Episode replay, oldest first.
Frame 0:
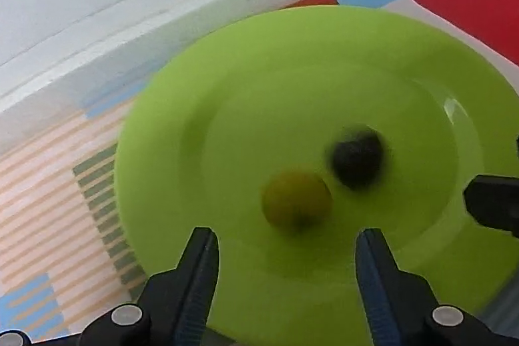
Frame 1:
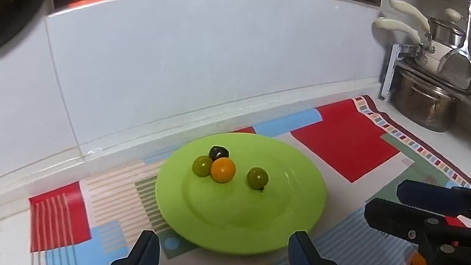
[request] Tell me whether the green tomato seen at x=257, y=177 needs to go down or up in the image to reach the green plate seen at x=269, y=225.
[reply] down
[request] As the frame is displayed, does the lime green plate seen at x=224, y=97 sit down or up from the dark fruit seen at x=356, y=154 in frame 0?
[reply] up
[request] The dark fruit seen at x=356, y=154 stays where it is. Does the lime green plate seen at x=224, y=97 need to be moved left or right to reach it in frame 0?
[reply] right
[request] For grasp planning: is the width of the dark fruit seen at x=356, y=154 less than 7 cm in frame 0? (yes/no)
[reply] yes
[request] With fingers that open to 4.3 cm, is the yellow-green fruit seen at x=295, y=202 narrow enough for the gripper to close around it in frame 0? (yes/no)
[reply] yes
